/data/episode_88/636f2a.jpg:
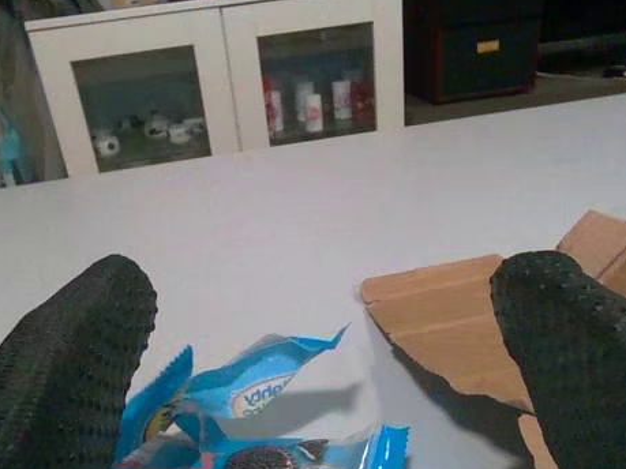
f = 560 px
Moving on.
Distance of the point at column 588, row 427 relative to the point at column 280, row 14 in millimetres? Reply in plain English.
The distance from the point at column 280, row 14 to the point at column 588, row 427 is 1081 millimeters.
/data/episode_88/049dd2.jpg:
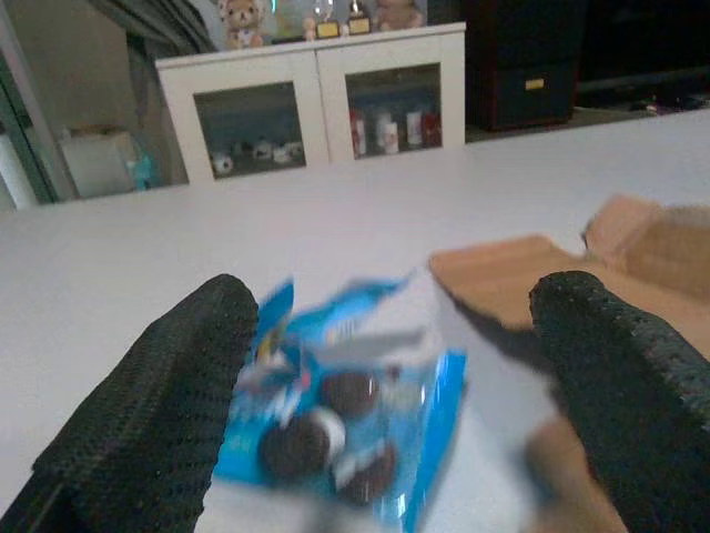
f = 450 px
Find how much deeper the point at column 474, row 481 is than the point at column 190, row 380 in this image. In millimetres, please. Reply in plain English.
Relative to the camera, the point at column 474, row 481 is deeper than the point at column 190, row 380 by 102 millimeters.
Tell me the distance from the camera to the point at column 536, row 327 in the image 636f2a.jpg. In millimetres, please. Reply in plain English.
The scene depth at the point at column 536, row 327 in the image 636f2a.jpg is 87 millimeters.
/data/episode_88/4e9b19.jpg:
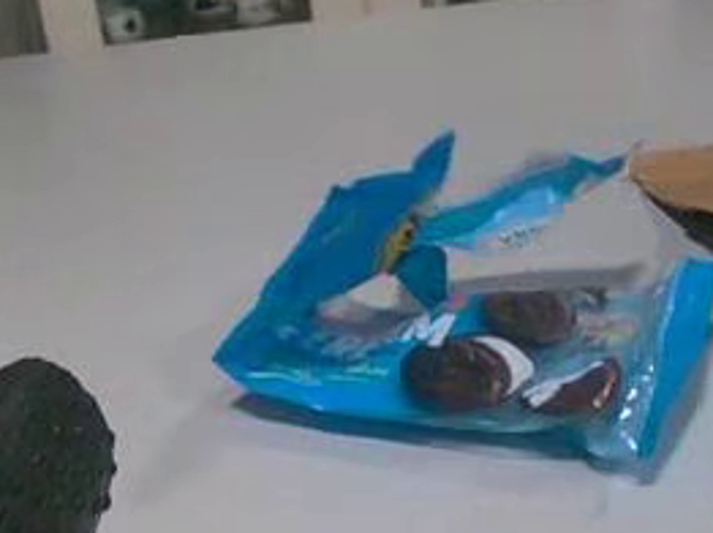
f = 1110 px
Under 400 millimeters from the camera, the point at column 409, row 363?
yes
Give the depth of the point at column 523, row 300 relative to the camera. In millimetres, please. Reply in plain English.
The scene depth at the point at column 523, row 300 is 311 millimeters.
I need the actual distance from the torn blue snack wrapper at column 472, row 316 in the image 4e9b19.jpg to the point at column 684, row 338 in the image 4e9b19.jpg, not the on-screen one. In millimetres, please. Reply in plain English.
A straight line from the torn blue snack wrapper at column 472, row 316 in the image 4e9b19.jpg to the point at column 684, row 338 in the image 4e9b19.jpg would be 57 millimeters long.
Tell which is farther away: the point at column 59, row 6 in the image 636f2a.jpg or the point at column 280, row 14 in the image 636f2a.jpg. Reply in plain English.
Ranking the point at column 59, row 6 in the image 636f2a.jpg and the point at column 280, row 14 in the image 636f2a.jpg by depth, the farther comes out as the point at column 59, row 6 in the image 636f2a.jpg.
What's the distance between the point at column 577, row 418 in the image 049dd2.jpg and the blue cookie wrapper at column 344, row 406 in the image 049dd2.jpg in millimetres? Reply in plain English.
Measured point to point, the point at column 577, row 418 in the image 049dd2.jpg and the blue cookie wrapper at column 344, row 406 in the image 049dd2.jpg are 124 millimeters apart.
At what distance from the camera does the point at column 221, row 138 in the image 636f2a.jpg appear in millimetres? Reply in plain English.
The camera is separated from the point at column 221, row 138 in the image 636f2a.jpg by 1126 millimeters.
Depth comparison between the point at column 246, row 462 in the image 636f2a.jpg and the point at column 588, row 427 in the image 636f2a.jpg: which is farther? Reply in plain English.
Ranking the point at column 246, row 462 in the image 636f2a.jpg and the point at column 588, row 427 in the image 636f2a.jpg by depth, the farther comes out as the point at column 246, row 462 in the image 636f2a.jpg.
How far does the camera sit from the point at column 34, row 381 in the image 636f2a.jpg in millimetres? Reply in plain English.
Seen from the camera, the point at column 34, row 381 in the image 636f2a.jpg lies at a depth of 62 millimeters.
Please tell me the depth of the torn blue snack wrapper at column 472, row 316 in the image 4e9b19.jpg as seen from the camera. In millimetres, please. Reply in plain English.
The distance between the lens and the torn blue snack wrapper at column 472, row 316 in the image 4e9b19.jpg is 304 millimeters.
